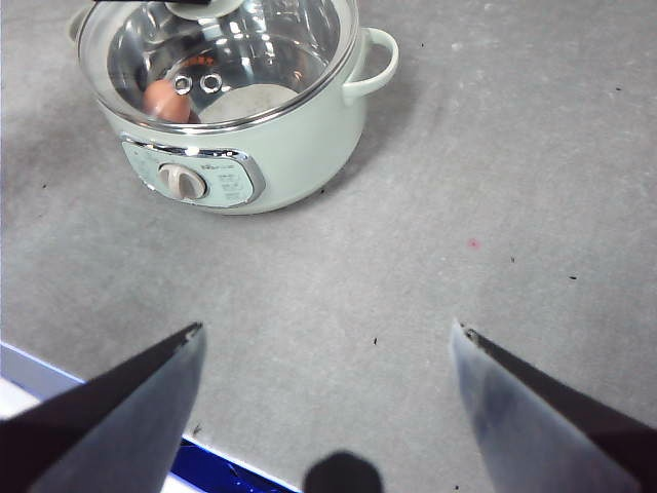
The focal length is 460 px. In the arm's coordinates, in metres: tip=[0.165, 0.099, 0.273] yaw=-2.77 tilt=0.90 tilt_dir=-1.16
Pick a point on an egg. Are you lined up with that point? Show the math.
Egg: pixel (165, 100)
Spot straight below the gripper: (349, 447)
Error right in the picture ≈ -0.165 m
Error up in the picture ≈ 0.283 m
Picture right, in the arm's axes = (cos(yaw), sin(yaw)) = (cos(-2.77), sin(-2.77)) = (-0.932, -0.363)
Picture up, in the arm's axes = (-sin(yaw), cos(yaw)) = (0.363, -0.932)
Move = error right · picture right + error up · picture up = -0.165 · (-0.932, -0.363) + 0.283 · (0.363, -0.932) = (0.257, -0.204) m
Target = tip + move = (0.165, 0.099) + (0.257, -0.204) = (0.422, -0.105) m
Distance to move = √(0.257² + (-0.204)²) = 0.328 m
Lined up (within 0.02 m)? 0.328 ≥ 0.02, so no
